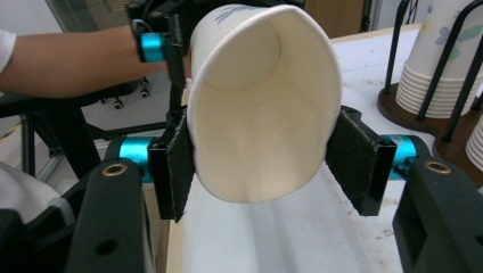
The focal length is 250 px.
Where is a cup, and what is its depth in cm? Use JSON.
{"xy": [263, 102], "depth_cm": 15.4}
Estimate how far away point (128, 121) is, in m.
1.683
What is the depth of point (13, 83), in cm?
33.6
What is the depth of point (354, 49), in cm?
48.5
